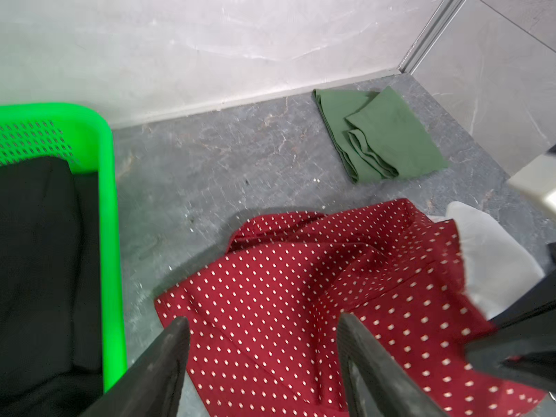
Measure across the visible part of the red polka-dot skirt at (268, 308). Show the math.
Actual span ≈ 30.6 cm
Opposite edges: (156, 308), (474, 308)
Apparent span = 474 - 156 = 318 px
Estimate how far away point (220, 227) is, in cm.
36.2
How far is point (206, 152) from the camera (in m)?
0.42
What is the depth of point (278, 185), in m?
0.42
